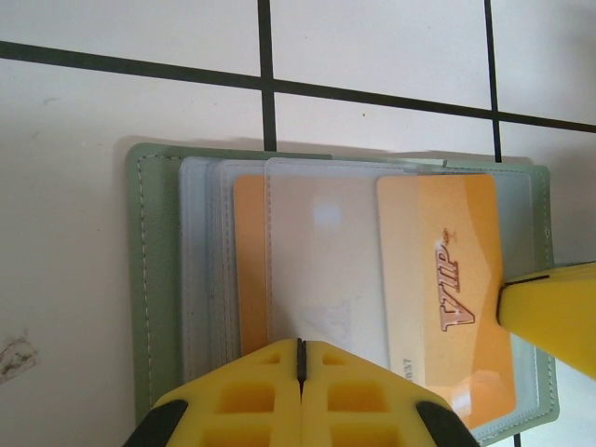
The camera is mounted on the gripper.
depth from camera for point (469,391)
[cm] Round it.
12 centimeters

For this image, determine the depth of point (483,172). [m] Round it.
0.14 meters

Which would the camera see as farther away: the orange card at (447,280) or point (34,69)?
The orange card at (447,280)

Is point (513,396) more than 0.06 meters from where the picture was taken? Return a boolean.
True

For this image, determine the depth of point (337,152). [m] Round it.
0.12 meters

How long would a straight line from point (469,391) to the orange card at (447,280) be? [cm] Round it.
4 centimeters

